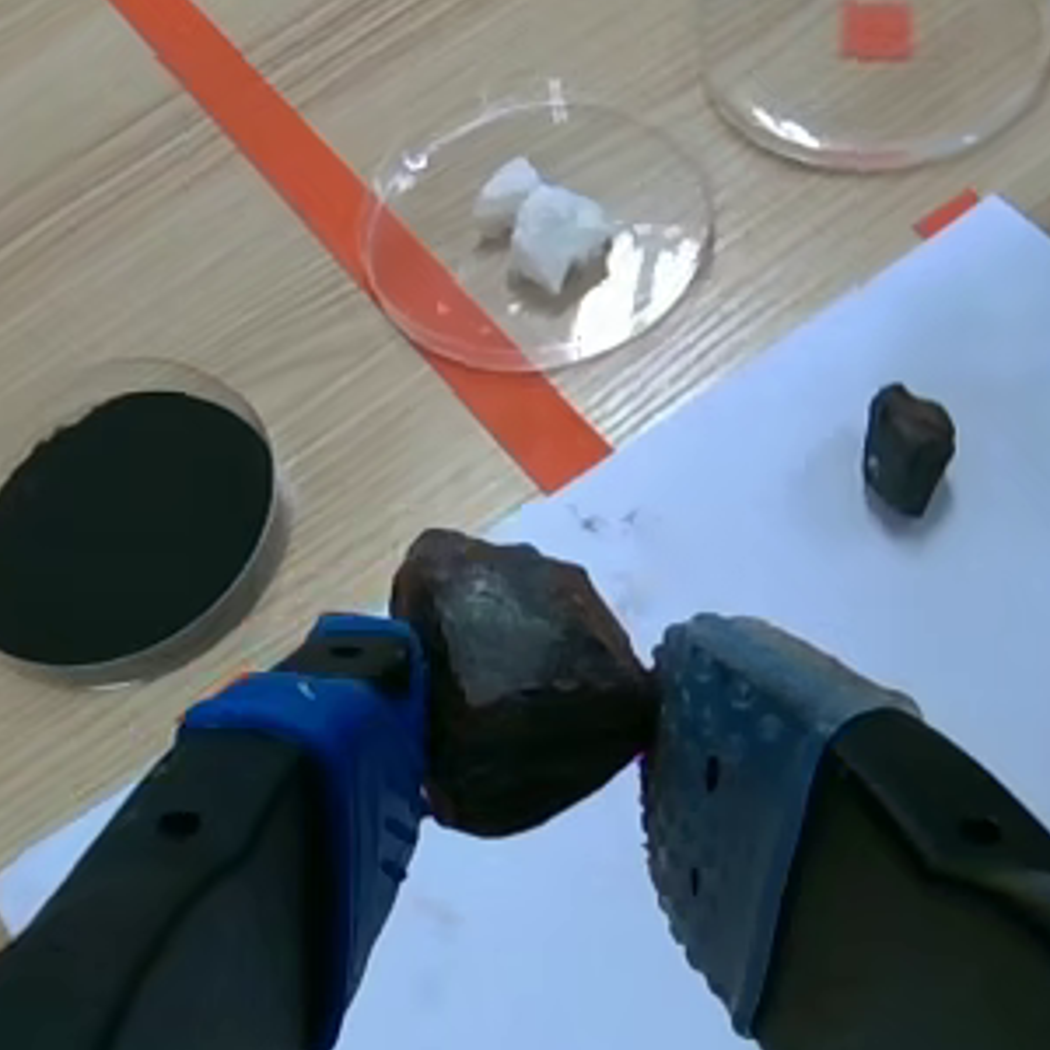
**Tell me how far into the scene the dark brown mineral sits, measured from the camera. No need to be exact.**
14cm.

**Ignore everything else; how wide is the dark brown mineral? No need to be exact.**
2cm.

